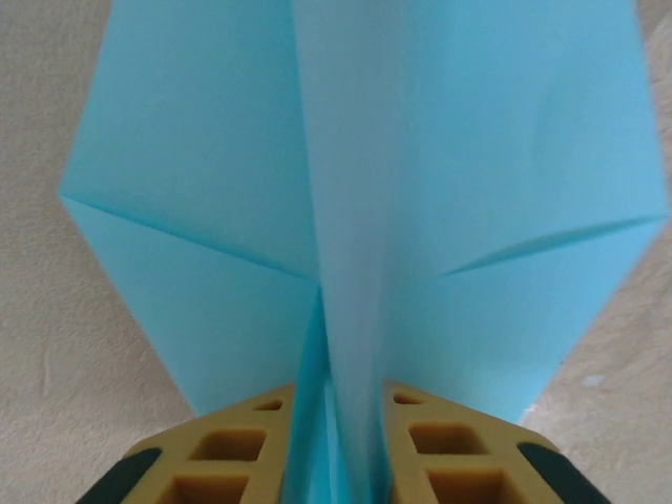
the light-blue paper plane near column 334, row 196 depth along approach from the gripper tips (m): 0.009
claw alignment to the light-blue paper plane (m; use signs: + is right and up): +0.000, +0.045
